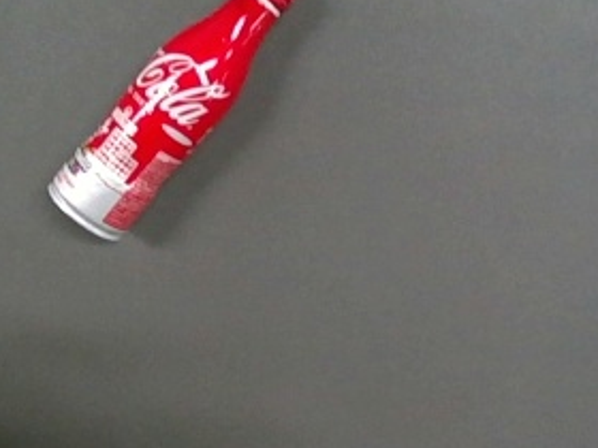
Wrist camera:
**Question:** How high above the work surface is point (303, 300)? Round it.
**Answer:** around 0 centimetres

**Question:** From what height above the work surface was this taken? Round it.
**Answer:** around 53 centimetres

